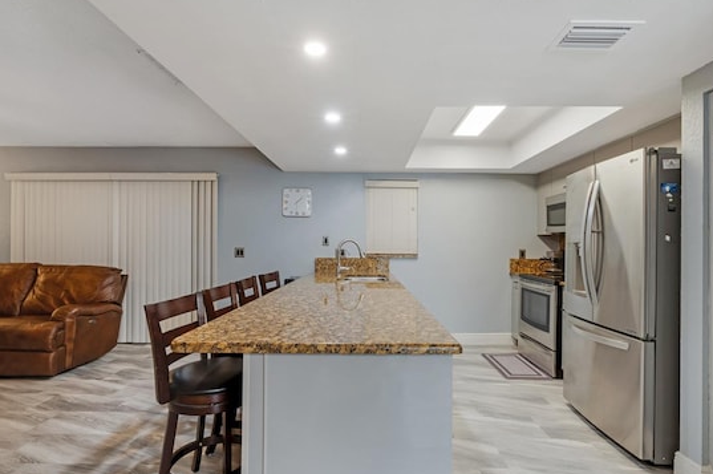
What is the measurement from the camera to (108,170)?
15.9 ft

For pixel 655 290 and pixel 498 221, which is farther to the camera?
pixel 498 221

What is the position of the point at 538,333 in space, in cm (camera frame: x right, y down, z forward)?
(191, 102, 385)

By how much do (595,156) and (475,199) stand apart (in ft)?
4.93

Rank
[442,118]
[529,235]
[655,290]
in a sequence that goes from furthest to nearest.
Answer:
[529,235], [442,118], [655,290]

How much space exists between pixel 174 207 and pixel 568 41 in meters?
4.47

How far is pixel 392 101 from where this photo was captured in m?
2.39

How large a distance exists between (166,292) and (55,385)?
1.49 m

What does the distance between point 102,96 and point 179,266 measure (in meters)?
2.16

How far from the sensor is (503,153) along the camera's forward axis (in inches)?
176

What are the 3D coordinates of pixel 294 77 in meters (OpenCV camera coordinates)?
(-0.34, -0.86, 2.08)

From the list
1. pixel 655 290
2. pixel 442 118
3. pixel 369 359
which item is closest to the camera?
pixel 369 359

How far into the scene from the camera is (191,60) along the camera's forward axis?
75.0 inches

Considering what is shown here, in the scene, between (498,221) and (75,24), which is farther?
(498,221)

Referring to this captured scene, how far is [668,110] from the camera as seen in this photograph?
2492mm

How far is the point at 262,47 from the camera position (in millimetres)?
1762

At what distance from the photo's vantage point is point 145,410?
2.88 metres

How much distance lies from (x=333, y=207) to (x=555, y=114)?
2.63 meters

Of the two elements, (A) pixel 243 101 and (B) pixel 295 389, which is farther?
(A) pixel 243 101

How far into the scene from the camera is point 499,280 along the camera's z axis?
15.6 ft

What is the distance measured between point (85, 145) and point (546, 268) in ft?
19.3

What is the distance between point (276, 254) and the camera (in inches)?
187

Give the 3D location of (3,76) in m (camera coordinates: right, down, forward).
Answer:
(-2.55, -1.16, 2.85)
